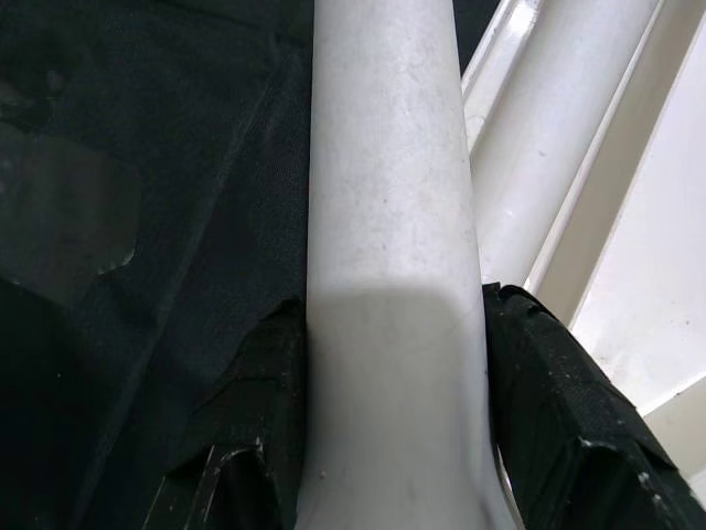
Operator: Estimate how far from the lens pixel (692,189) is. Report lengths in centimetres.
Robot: 13.1 cm
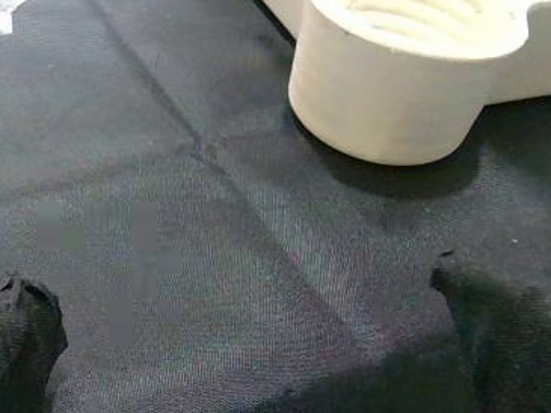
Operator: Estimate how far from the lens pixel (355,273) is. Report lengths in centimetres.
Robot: 14.9 cm
